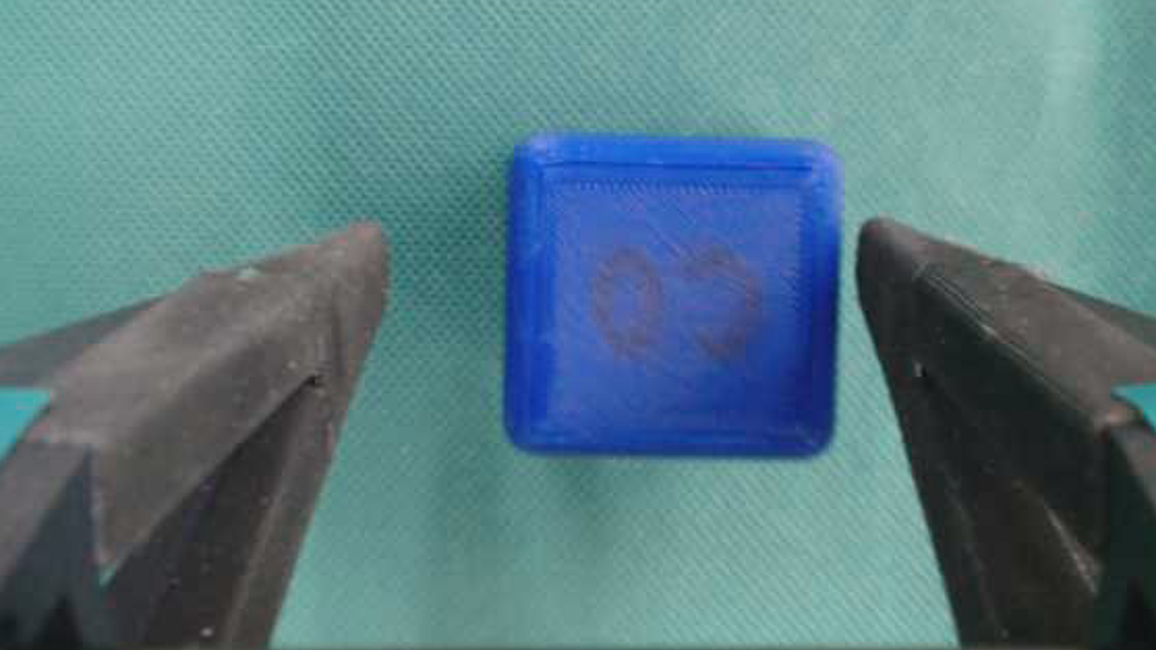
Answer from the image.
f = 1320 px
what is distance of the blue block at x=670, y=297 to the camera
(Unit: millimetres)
153 millimetres

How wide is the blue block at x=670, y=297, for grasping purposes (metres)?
0.039 metres

